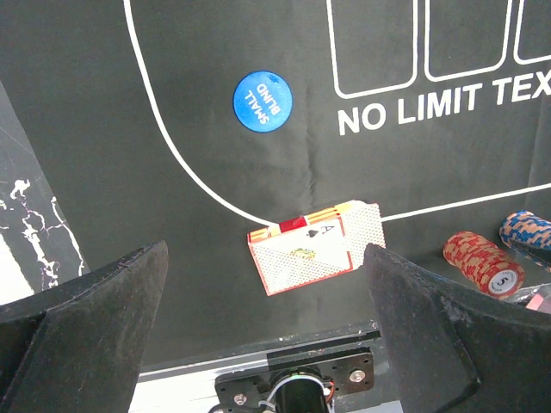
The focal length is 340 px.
How far away does the point at (394,375) sit from the point where this was shot? No need to be exact. Answer: 12 cm
What's the as-the-crow-flies distance from the point at (240,379) to the point at (68,248)? No need to be exact. Answer: 25 cm
What's the camera depth reading for the point at (68,248)? No need to be exact. Answer: 32 cm
Estimate the distance that separates the point at (97,86) and the point at (50,258). No need to be exact. Answer: 18 cm
What distance is the point at (240,379) from the camera at? No need to be exact. Answer: 41 cm
Depth to the point at (502,283), please. No need to be exact. Answer: 30 cm
camera to the point at (97,86) distance pls
No need to be exact. Answer: 27 cm
